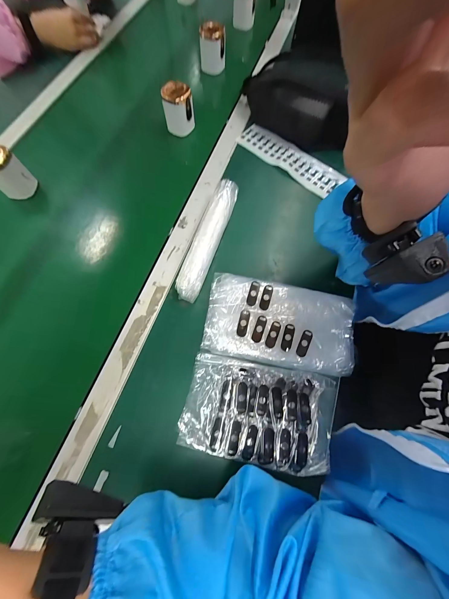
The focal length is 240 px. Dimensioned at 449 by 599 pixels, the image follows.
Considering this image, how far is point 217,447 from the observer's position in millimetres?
312

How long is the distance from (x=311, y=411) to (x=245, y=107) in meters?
0.653

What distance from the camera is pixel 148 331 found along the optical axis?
0.371 m

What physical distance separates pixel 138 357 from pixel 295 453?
260mm

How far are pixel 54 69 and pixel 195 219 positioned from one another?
2.297 feet

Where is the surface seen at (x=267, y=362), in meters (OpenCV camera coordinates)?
(0.063, 0.092, 0.342)

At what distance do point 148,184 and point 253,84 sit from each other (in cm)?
32.5

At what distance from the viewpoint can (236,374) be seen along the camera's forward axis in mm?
340

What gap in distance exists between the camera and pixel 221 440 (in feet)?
1.033

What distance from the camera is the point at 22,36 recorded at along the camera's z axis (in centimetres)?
56.7

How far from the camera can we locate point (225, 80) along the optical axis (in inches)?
25.44

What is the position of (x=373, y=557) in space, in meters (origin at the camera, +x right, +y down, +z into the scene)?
(0.108, 0.187, 0.170)

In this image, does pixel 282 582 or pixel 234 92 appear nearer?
pixel 282 582

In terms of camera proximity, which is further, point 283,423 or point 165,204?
point 165,204

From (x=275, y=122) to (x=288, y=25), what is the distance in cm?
46.5

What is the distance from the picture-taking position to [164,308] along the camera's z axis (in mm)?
380

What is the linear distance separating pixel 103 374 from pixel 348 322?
1.210 ft

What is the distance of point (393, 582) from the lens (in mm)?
154

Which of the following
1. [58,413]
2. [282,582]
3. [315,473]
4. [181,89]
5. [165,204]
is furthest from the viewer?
[165,204]

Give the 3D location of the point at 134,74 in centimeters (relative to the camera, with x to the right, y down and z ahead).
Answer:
(-31.3, -77.9, 81.4)

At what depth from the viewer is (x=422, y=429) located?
0.245m

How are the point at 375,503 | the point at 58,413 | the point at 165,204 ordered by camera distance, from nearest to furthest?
1. the point at 375,503
2. the point at 58,413
3. the point at 165,204
